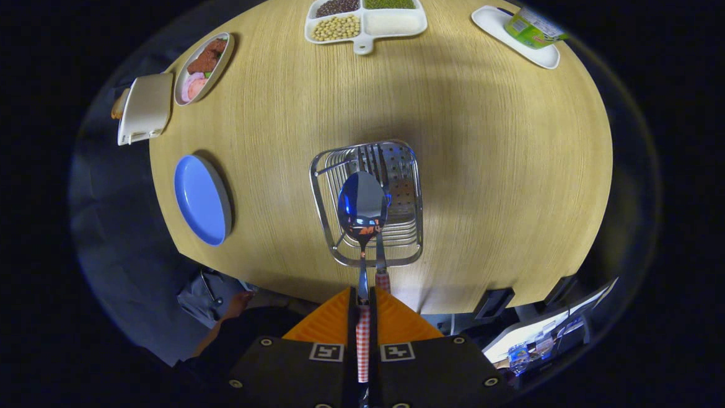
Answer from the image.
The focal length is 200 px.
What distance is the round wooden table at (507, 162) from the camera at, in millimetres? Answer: roughly 180 millimetres
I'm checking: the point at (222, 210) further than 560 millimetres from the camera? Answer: no
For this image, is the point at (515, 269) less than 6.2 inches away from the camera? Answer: no
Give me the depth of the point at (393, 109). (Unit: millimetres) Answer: roughly 193 millimetres
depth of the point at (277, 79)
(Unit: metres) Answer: roughly 0.206 metres
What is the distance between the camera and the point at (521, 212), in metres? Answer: roughly 0.195 metres
